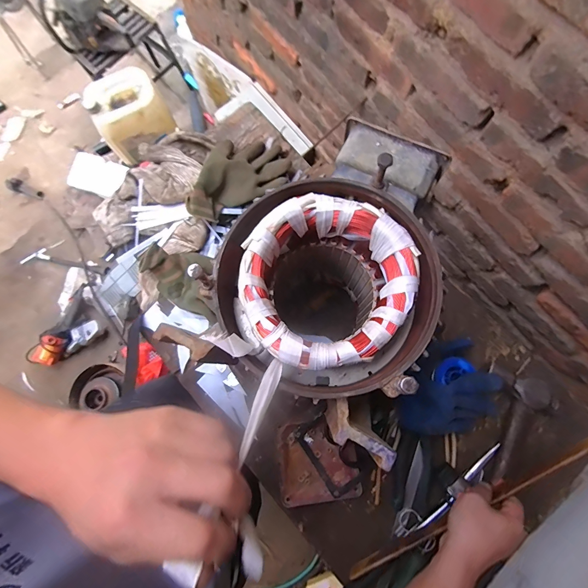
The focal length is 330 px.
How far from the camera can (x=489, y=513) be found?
37.9 cm

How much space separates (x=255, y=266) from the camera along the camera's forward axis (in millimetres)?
326

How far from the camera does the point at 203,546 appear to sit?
17.5 cm

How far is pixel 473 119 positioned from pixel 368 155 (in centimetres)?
35.1

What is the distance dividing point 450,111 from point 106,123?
116.3 centimetres

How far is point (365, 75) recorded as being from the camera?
71.1 cm

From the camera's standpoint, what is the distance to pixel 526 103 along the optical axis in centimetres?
48.1

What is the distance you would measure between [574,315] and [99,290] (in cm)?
161.2

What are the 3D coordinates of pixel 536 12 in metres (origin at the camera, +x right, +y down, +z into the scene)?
(0.301, -0.350, 0.406)

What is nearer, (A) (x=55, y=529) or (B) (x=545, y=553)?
(A) (x=55, y=529)

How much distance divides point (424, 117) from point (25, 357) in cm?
166.5

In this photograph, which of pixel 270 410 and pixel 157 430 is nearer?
pixel 157 430

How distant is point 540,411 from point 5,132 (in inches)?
103.42

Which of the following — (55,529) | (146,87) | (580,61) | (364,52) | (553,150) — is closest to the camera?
(55,529)

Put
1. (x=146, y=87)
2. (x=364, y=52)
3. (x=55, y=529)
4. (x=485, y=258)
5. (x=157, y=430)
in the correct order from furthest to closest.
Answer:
1. (x=146, y=87)
2. (x=485, y=258)
3. (x=364, y=52)
4. (x=55, y=529)
5. (x=157, y=430)

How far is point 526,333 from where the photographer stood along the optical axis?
2.685 ft

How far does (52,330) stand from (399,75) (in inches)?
60.59

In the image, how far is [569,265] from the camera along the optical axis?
0.597m

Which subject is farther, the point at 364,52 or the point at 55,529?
the point at 364,52

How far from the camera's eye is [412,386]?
0.258m

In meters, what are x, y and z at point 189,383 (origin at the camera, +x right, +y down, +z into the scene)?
(-0.180, 0.154, 0.563)

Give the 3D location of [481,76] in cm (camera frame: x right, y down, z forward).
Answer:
(29.0, -33.6, 50.6)

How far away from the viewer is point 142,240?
0.616m
